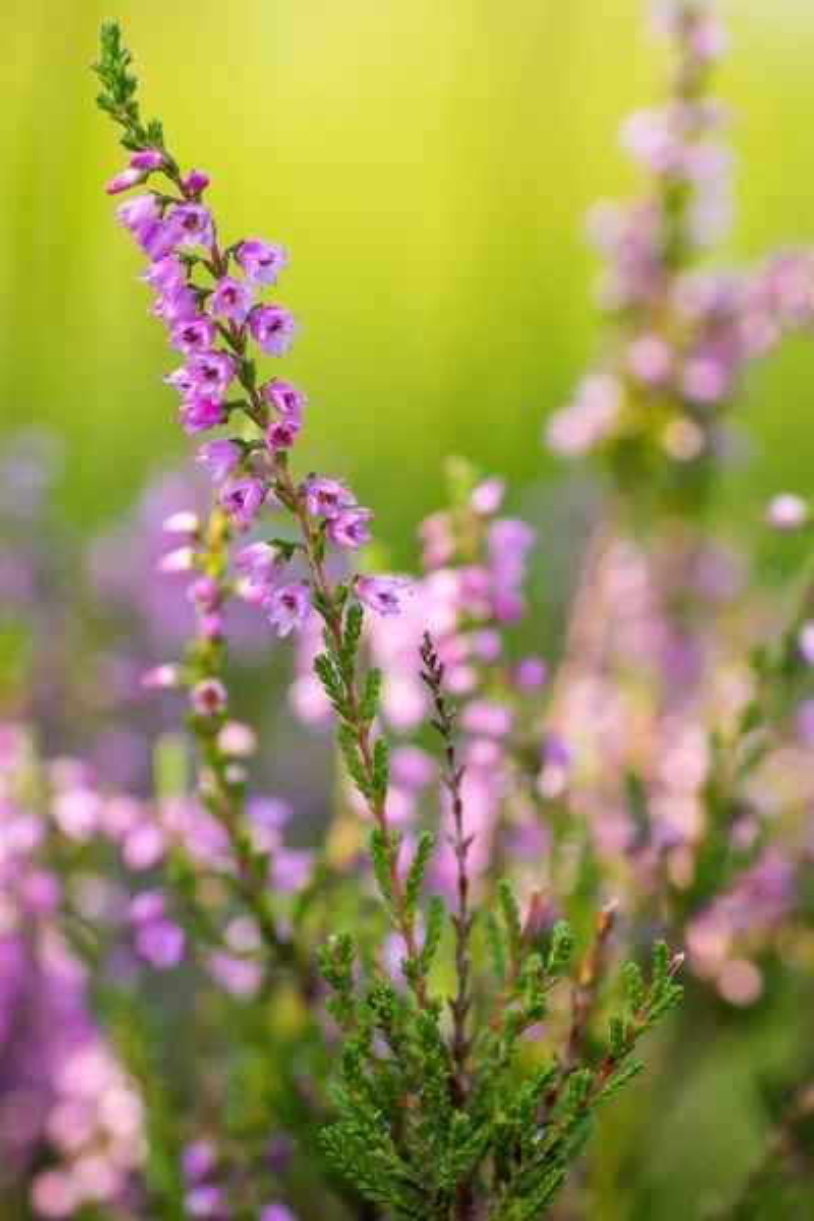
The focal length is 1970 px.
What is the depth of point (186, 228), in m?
0.172
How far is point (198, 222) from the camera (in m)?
0.171
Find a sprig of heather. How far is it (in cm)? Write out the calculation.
Pixel: (241, 454)
Endpoints: (110, 23), (420, 1000)
Apparent span = √((420 - 110)² + (1000 - 23)²) = 1025 px
Actual span ≈ 9.0 cm
Depth = focal length × actual span / apparent span = 1970 × 9.0 / 1025 = 17.3 cm
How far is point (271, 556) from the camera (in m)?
0.179
